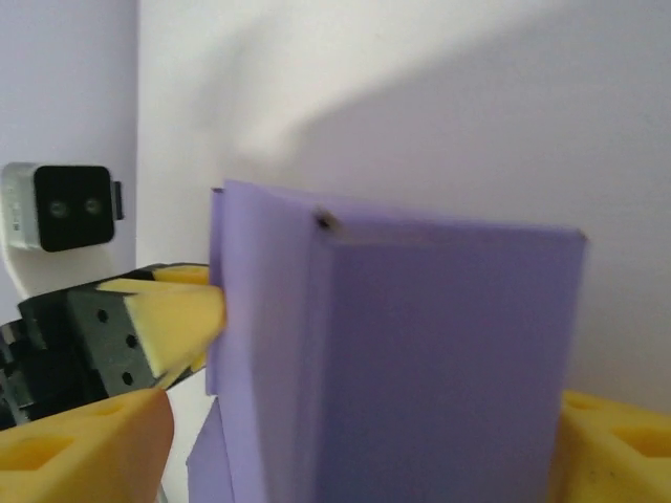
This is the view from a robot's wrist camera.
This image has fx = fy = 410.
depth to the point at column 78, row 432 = 7 centimetres.
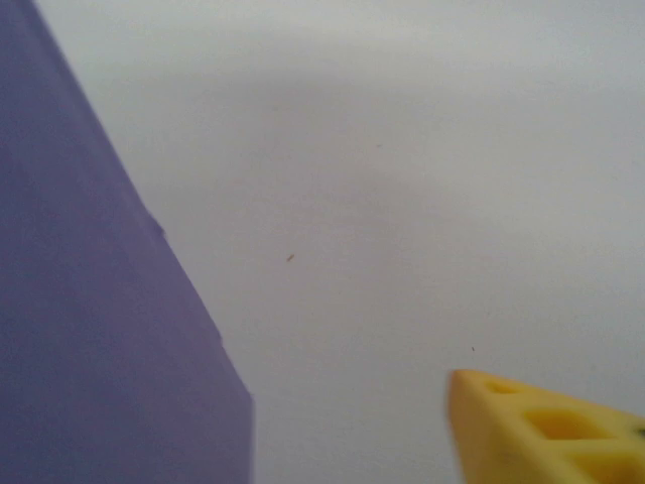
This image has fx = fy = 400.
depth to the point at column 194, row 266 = 20 centimetres.
